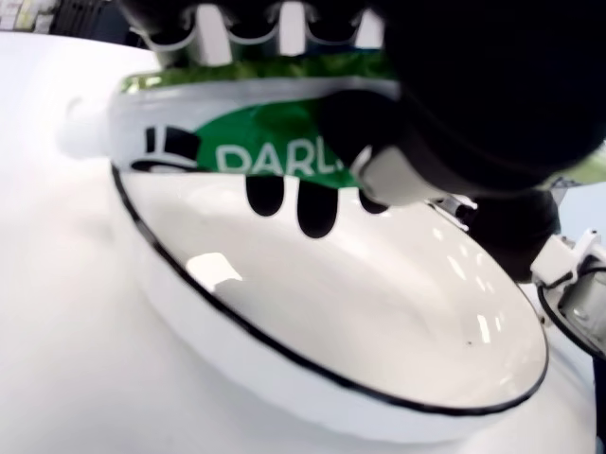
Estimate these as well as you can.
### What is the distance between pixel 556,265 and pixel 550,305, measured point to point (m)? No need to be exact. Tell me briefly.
Roughly 0.03 m in a straight line.

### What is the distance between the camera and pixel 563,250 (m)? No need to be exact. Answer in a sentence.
I'd say 0.21 m.

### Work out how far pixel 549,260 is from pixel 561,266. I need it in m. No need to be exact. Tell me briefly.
Looks like 0.01 m.

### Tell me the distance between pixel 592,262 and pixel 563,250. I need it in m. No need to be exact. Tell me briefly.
~0.03 m

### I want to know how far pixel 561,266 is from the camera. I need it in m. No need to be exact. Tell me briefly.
Estimated at 0.21 m.

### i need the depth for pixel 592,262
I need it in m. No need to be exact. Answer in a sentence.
The camera is 0.21 m from pixel 592,262.

